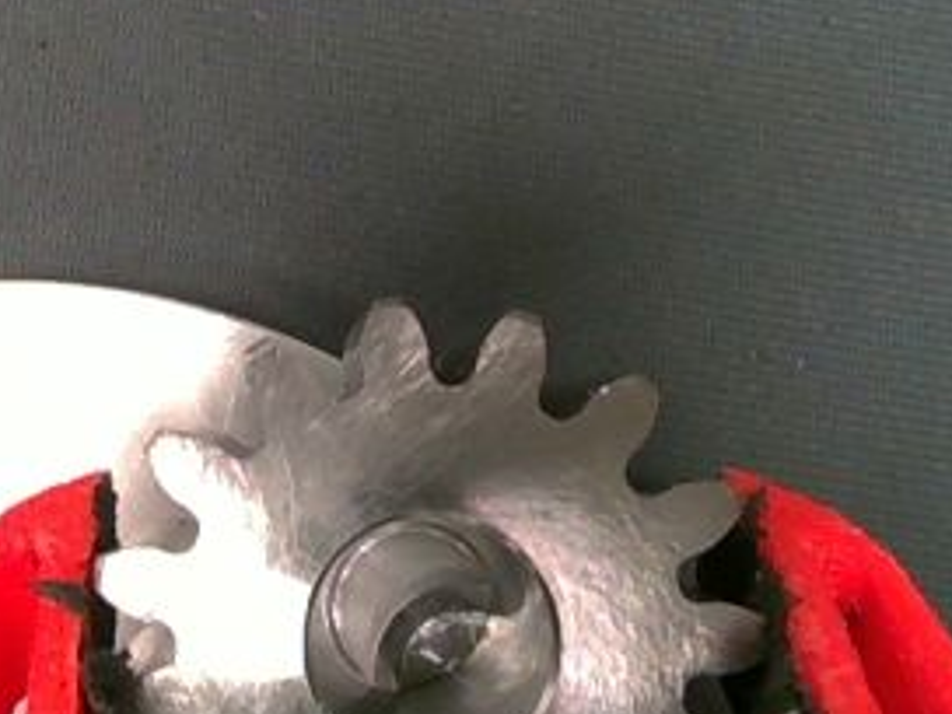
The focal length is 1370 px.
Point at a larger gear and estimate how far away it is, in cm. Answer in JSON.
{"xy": [428, 614], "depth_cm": 8.2}
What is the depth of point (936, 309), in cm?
14.9
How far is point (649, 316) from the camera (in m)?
0.15
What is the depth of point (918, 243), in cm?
14.9
